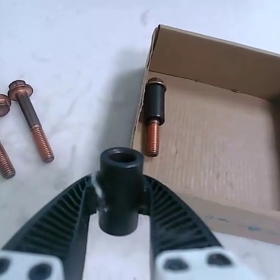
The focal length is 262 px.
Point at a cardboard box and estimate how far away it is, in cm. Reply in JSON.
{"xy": [229, 55], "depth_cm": 23.8}
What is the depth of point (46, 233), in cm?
9.0
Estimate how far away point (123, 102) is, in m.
0.253
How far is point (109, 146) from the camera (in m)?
0.225
